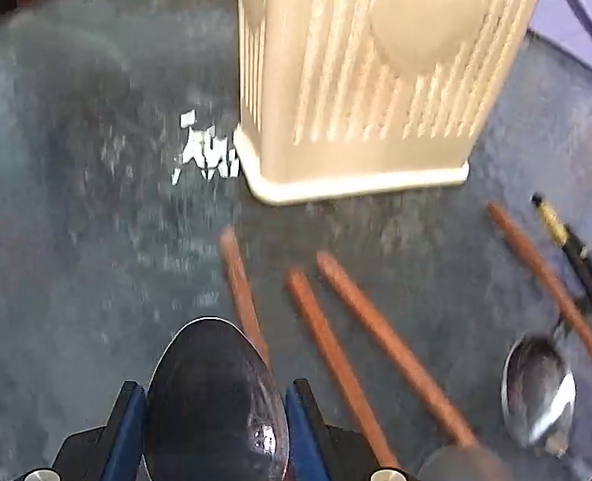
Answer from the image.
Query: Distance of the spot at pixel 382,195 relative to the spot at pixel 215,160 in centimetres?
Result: 9.4
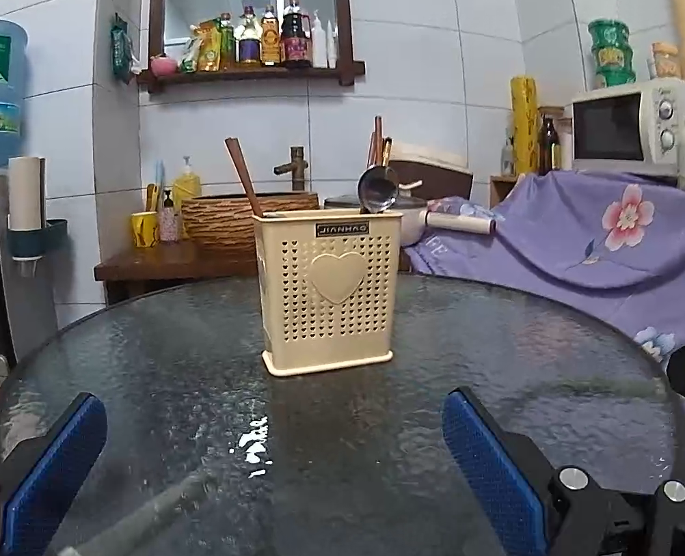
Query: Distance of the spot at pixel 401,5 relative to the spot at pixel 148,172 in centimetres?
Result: 112.5
